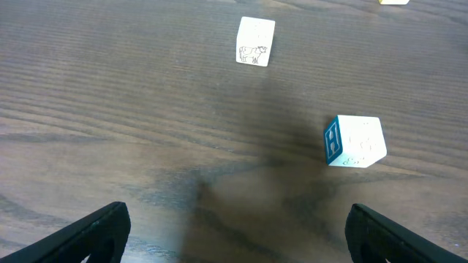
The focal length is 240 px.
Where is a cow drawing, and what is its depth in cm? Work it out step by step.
Location: (247, 52)
Opposite edges: (239, 54), (260, 54)
Size in pixels = 260 - 239 = 21 px
Physical size ~ 2.0 cm
Depth = focal length * physical size / size in pixels = 240 * 2.0 / 21 = 22.9 cm
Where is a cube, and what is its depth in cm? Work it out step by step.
Location: (353, 134)
Opposite edges: (324, 139), (385, 143)
Size in pixels = sqrt((385 - 324)**2 + (143 - 139)**2) = 61 px
Physical size ~ 4.3 cm
Depth = focal length * physical size / size in pixels = 240 * 4.3 / 61 = 16.9 cm
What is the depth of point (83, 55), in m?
0.229
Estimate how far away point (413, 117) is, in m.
0.210
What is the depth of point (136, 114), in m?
0.204
